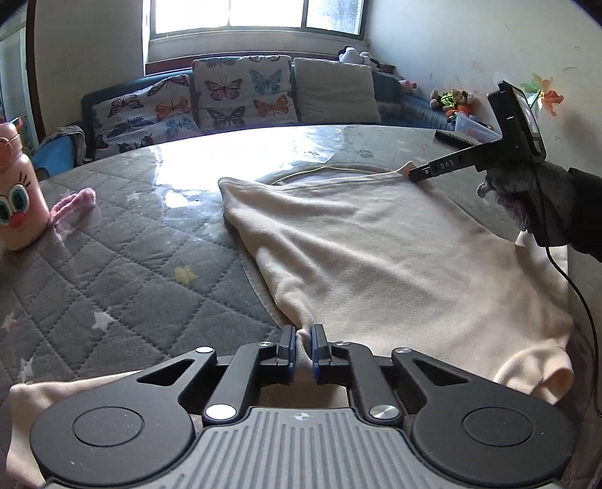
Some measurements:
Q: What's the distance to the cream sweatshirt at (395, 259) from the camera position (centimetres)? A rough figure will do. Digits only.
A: 25
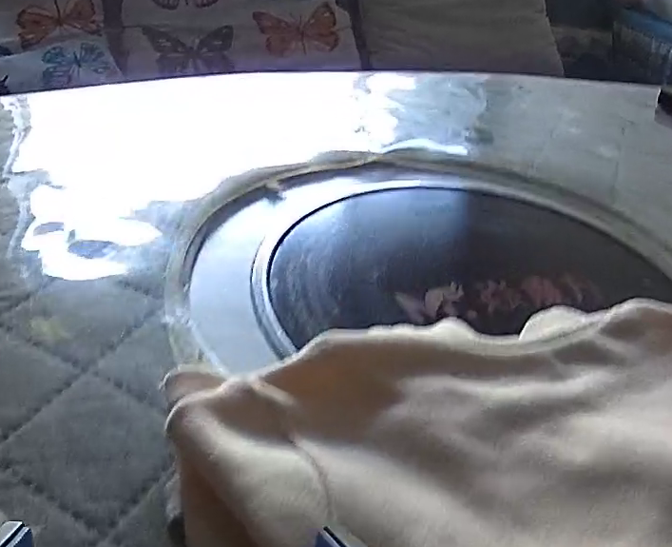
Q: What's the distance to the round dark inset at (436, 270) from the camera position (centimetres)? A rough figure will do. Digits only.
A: 35
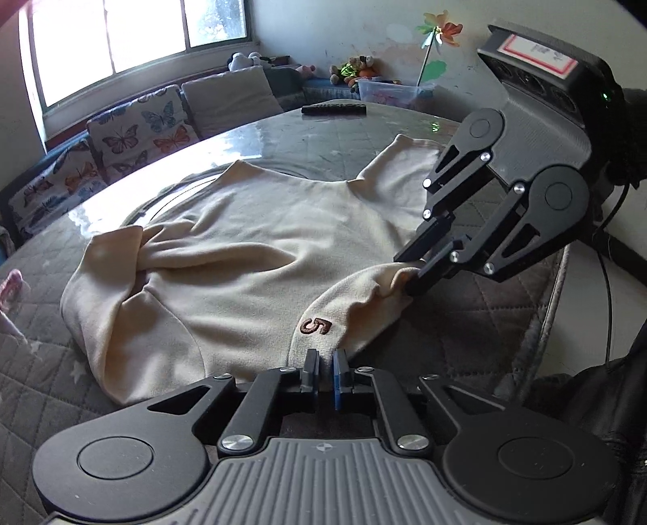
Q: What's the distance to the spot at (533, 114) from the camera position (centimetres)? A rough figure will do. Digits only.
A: 14
